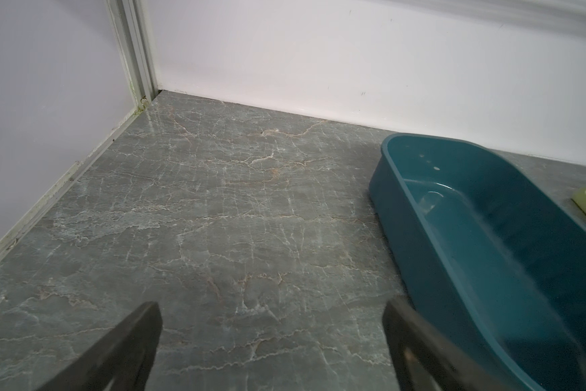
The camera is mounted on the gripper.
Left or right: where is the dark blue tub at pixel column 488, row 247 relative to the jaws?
Right

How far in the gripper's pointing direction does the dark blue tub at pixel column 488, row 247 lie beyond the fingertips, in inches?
5.4 inches

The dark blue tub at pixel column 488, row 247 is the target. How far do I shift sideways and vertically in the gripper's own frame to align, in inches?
10.0 inches to the right and 3.4 inches down

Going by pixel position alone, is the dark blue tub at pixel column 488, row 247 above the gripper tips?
Yes

